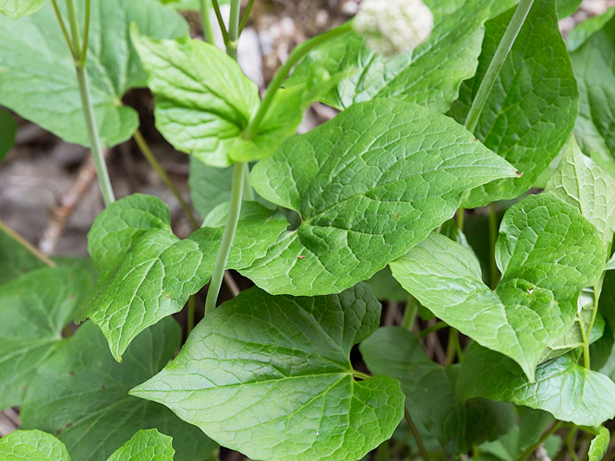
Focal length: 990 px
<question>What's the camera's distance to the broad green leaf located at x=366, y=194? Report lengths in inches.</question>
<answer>14.6</answer>
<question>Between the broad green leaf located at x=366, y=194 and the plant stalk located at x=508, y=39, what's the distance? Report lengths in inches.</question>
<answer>3.5</answer>
